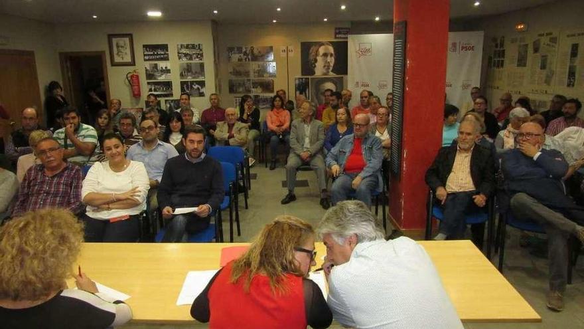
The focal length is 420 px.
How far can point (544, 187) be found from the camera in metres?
3.24

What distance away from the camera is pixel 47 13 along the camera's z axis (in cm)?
706

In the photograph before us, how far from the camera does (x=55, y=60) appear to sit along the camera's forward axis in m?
8.55

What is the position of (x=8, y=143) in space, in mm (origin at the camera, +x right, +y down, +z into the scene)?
(-3410, -248, 5055)

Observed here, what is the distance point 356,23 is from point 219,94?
3.54 m

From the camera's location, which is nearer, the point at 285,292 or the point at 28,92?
the point at 285,292

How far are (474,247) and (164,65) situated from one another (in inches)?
305

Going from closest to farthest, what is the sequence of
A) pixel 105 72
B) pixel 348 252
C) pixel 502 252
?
pixel 348 252, pixel 502 252, pixel 105 72

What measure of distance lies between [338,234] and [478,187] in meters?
2.18

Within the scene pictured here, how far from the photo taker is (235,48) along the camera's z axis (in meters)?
9.61

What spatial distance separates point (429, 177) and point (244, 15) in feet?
18.6

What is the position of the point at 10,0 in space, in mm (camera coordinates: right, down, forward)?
(-3791, -2211, 5660)

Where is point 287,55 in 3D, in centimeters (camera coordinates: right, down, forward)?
(-11, -250, 965)

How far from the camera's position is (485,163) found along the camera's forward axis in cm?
349

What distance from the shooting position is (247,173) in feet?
18.4

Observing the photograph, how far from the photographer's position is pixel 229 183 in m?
3.90

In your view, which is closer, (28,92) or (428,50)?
(428,50)

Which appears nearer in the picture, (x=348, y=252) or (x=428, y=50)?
(x=348, y=252)

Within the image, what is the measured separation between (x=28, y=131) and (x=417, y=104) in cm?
464

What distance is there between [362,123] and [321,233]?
262 centimetres

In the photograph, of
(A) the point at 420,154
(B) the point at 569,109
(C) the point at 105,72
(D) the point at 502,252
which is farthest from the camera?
(C) the point at 105,72

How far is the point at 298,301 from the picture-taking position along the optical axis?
4.65 feet

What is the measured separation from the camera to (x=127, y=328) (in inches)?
108
